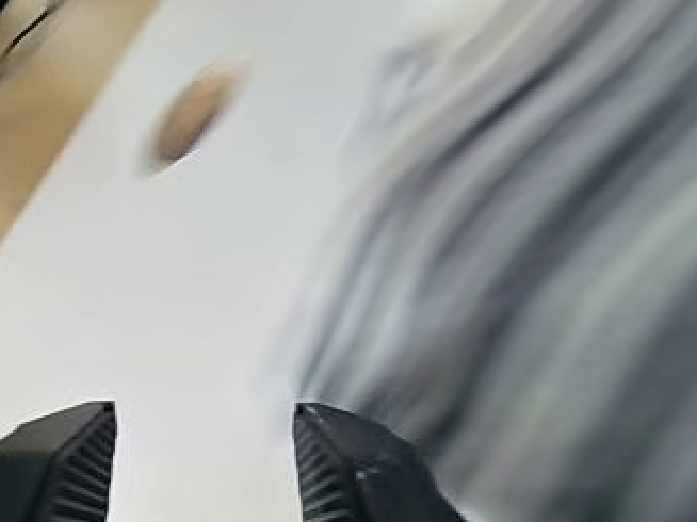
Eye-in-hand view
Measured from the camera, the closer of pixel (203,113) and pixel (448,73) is pixel (448,73).
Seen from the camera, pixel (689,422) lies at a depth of 0.100 m.
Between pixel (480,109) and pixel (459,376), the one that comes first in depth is pixel (459,376).
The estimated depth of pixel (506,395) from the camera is 0.120 m.
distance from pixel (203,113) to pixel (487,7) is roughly 0.135 m
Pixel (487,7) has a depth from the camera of 0.197 m.
